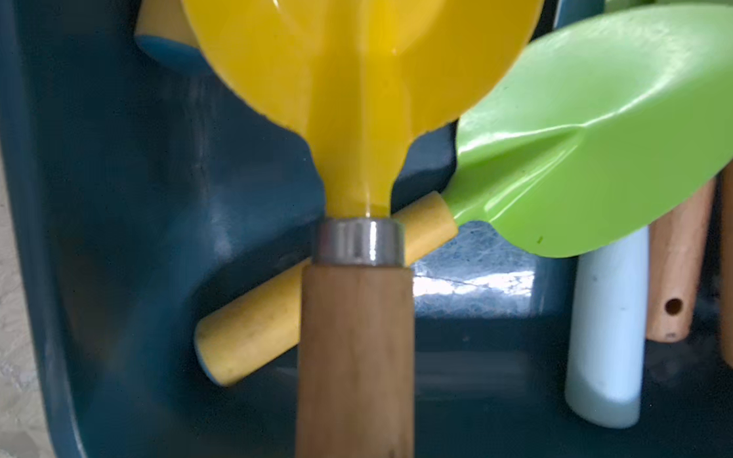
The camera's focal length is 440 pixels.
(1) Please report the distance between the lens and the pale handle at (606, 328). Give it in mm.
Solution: 167 mm
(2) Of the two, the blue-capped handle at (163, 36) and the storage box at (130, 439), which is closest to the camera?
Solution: The blue-capped handle
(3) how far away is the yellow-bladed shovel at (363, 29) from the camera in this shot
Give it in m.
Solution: 0.088 m
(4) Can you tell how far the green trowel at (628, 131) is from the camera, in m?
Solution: 0.146 m
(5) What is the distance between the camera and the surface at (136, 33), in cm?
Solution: 11.8 cm
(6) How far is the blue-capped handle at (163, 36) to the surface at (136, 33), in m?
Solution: 0.010 m
